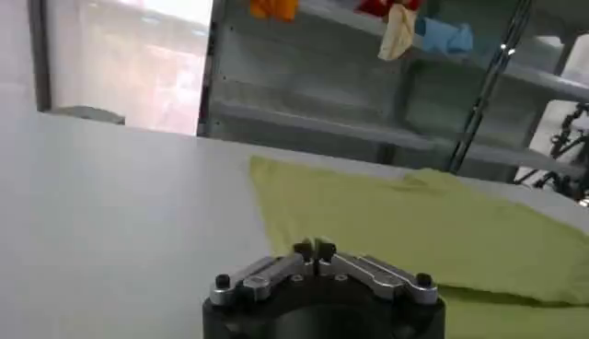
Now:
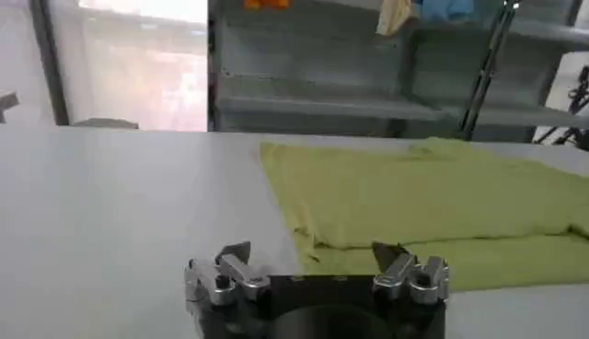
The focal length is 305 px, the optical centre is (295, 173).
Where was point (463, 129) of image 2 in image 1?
[452, 162]
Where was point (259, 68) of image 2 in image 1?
[258, 77]
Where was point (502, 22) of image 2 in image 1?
[498, 64]
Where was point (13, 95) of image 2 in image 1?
out of view
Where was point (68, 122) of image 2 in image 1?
[50, 106]
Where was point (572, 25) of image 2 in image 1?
[559, 75]
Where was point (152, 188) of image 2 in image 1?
[128, 192]
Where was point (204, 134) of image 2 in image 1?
[196, 138]
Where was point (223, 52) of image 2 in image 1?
[222, 56]
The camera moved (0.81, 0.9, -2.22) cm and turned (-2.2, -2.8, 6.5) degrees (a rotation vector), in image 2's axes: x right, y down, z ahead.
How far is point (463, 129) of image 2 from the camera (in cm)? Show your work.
In image 1: (452, 162)
Lens distortion: small
With the camera's turn undone = (452, 162) rotated by (2.2, 2.8, -6.5) degrees = (469, 131)
Disparity in x = 469 - 463 = 6 px, too small to triangulate
Depth ≈ 116.9 cm
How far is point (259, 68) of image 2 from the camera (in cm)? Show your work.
In image 1: (258, 77)
Lens distortion: small
With the camera's turn undone = (258, 77) rotated by (2.2, 2.8, -6.5) degrees = (261, 69)
Disparity in x = 261 - 259 = 2 px, too small to triangulate
Depth ≈ 133.7 cm
